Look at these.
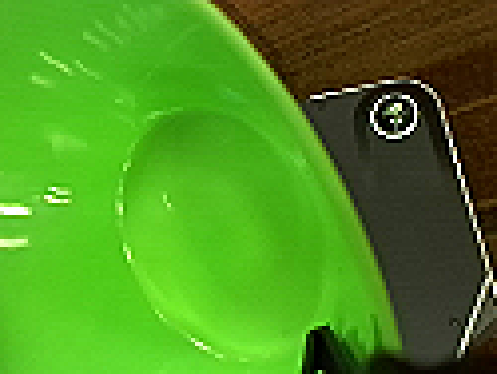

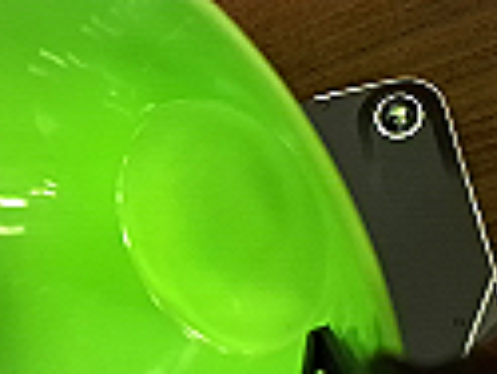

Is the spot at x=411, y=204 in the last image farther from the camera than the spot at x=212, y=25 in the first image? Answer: yes
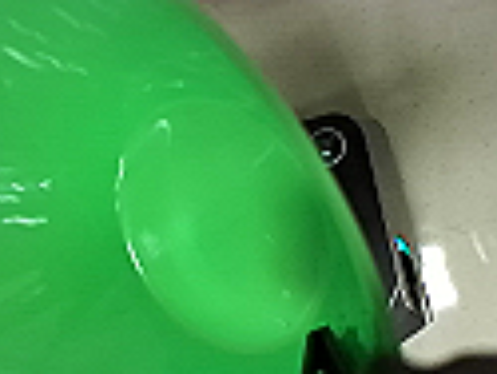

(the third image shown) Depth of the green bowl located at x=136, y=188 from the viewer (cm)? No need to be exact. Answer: 19
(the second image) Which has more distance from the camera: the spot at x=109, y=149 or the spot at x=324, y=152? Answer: spot at x=109, y=149
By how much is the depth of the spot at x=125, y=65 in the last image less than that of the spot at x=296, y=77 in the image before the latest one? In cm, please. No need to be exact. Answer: 38
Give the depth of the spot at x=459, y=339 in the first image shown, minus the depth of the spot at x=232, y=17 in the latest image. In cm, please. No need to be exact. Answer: -57
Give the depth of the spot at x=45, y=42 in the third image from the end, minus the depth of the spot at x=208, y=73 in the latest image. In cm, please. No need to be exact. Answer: -2
